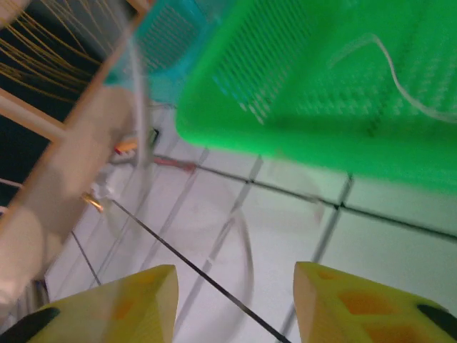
[INFO] side shift to align with the bright green perforated basket located at (x=288, y=83): right: 5.9 cm
[INFO] the bright green perforated basket located at (x=288, y=83) vertical displacement from gripper boresight, wrist camera: up: 2.6 cm
[INFO] the bright green perforated basket located at (x=288, y=83) ahead of fingertips along the gripper's pointing direction: 23.6 cm
